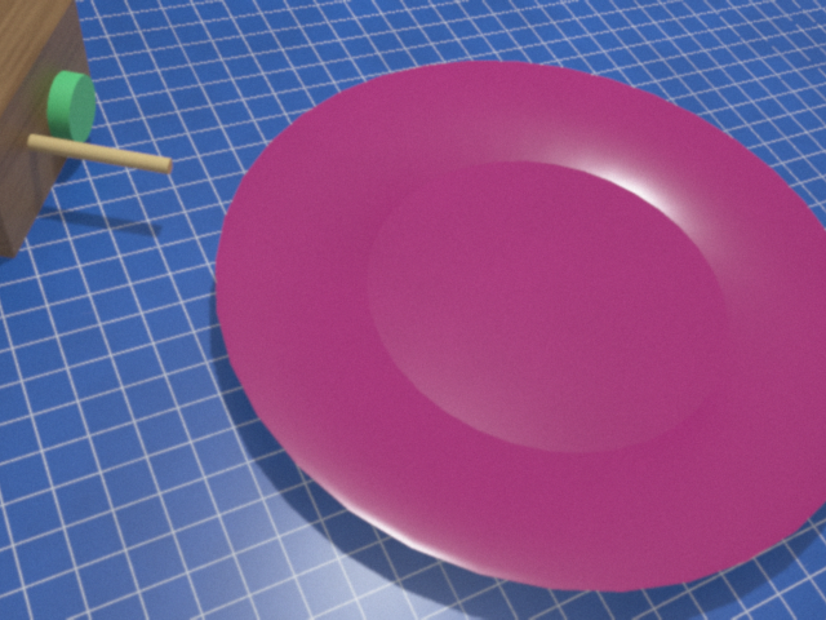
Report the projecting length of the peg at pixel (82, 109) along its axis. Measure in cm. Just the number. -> 0.7
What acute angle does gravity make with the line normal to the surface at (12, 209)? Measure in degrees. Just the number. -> 90
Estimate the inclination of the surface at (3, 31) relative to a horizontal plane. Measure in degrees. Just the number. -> 0
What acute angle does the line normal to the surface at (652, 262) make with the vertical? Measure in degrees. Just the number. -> 0
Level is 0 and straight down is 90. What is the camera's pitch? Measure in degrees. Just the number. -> 52
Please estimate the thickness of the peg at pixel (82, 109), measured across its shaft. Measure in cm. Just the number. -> 2.3
